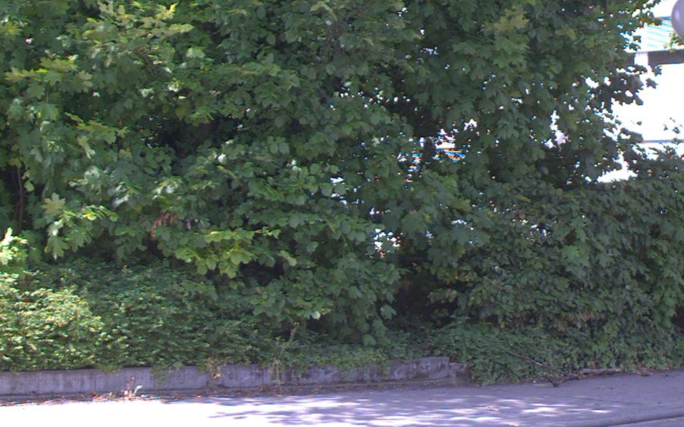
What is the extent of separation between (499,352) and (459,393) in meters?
1.44

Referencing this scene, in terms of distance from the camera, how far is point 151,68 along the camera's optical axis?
18823 mm

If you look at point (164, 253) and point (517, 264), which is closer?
point (164, 253)

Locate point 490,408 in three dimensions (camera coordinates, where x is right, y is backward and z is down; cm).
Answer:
(119, -1771, 156)

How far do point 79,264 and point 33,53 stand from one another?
5.99ft

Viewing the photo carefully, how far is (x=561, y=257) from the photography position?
808 inches

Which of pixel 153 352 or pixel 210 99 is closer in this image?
pixel 153 352

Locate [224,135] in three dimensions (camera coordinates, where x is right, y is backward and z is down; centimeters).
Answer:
(-107, -2031, -71)

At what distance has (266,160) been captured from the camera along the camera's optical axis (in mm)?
19259

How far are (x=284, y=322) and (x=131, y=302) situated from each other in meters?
1.46

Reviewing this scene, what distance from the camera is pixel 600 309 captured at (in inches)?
827

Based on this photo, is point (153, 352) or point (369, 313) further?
point (369, 313)

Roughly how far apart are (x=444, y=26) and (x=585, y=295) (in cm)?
285

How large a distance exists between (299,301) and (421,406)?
1.75 m

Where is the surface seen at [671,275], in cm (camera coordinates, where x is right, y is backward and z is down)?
(327, -2194, 61)

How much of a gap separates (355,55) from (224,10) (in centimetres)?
159

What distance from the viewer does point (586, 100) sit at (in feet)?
66.5

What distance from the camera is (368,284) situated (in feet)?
64.4

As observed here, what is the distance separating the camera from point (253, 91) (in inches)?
744

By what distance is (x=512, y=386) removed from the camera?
776 inches

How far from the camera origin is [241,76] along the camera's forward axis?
18707 millimetres
